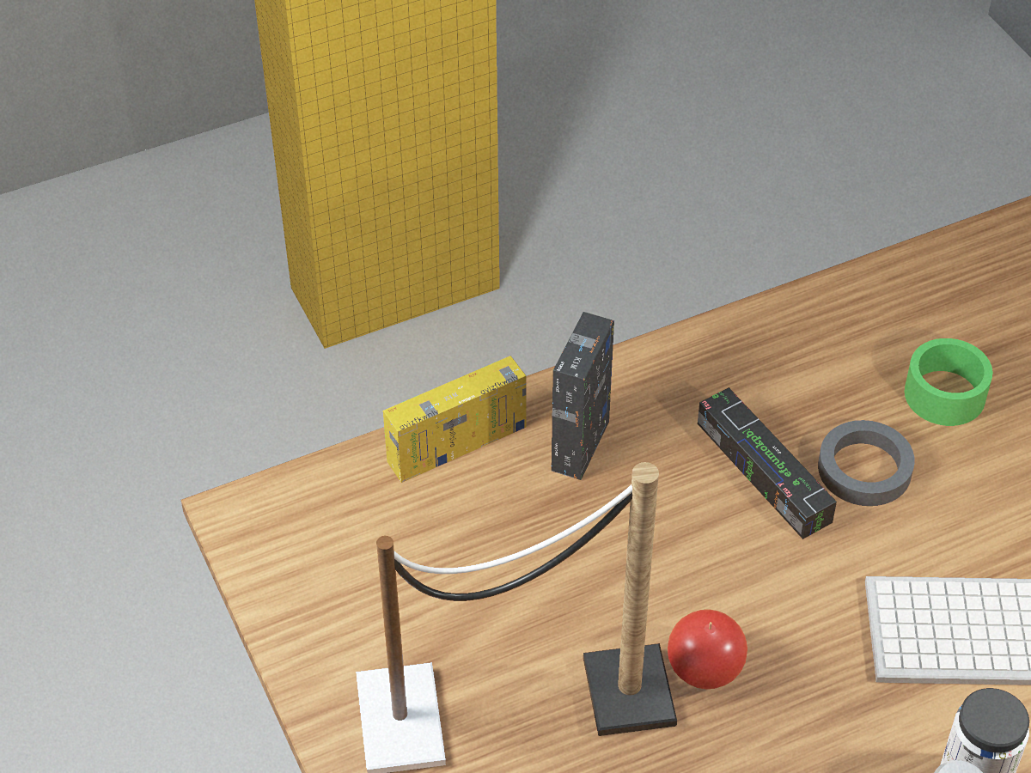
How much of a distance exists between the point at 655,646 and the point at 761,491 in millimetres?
252

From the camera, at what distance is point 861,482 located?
2.268 m

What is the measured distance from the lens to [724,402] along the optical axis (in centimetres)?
232.4

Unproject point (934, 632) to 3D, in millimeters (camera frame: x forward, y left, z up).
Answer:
(2148, -448, -263)

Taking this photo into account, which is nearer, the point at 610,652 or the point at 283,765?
the point at 610,652

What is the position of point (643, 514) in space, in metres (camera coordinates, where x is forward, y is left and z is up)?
(1.860, -0.118, -0.118)

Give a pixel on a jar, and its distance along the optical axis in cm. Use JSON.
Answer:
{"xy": [989, 732], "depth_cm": 192.7}

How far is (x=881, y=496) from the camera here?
7.431ft

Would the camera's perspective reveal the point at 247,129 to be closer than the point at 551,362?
No

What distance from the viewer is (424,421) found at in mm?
2242

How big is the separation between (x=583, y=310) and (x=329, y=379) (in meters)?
0.496

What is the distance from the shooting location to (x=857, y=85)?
418.0 centimetres

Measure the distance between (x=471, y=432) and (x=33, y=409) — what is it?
1.541m

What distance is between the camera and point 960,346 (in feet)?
7.778

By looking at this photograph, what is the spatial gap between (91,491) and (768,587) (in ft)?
5.368

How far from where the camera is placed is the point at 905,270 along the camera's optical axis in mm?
2519

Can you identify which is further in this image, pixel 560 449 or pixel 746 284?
pixel 746 284

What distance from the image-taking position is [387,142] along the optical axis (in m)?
3.397
